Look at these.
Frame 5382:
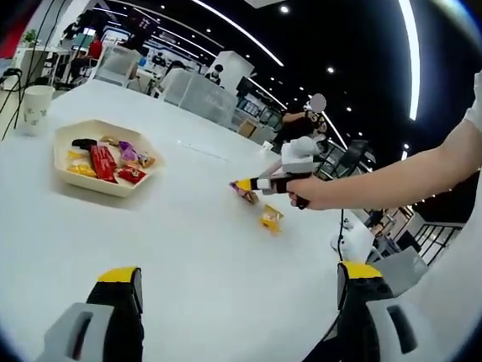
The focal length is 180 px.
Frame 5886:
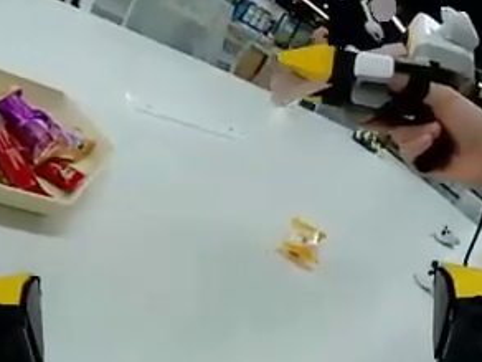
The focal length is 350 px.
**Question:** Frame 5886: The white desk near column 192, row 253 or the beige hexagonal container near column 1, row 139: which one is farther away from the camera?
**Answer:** the white desk

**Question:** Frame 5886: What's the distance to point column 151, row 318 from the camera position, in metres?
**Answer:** 0.243 metres

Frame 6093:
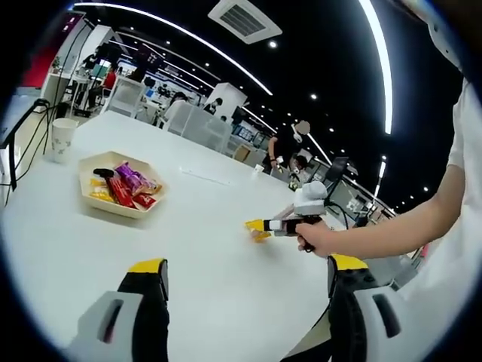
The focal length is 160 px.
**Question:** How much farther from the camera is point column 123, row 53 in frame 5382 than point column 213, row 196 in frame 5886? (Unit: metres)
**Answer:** 0.745 metres

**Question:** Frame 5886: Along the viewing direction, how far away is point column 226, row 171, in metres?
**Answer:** 0.546 metres

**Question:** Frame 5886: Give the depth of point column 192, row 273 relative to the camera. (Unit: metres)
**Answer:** 0.311 metres

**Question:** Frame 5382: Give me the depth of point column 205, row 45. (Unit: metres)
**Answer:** 4.487 metres

